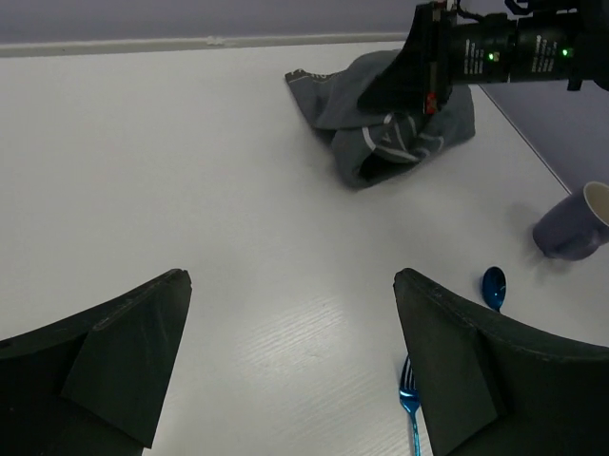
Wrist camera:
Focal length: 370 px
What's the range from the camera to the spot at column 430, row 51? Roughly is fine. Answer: 35 cm
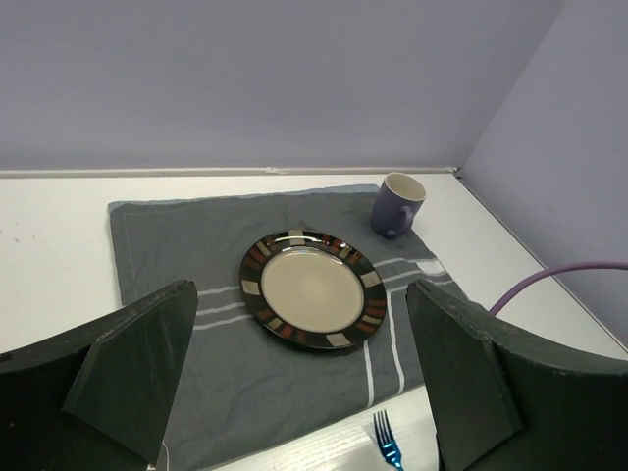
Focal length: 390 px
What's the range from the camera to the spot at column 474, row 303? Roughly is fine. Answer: 66 cm
